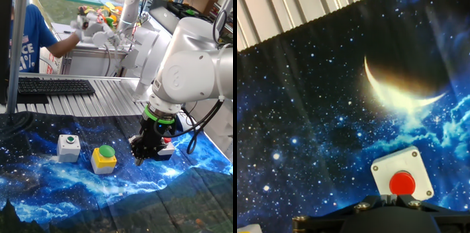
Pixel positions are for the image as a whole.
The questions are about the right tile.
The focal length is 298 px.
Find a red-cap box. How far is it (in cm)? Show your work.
Pixel: (402, 173)
Endpoints: (378, 187), (426, 170)
Apparent size = √((426 − 378)² + (187 − 170)²) = 51 px
Real size ≈ 7.1 cm
Depth = focal length × real size / apparent size = 298 × 7.1 / 51 = 41.5 cm
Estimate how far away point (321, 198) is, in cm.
48.6
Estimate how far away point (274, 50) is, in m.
0.473
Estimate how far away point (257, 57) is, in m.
0.474
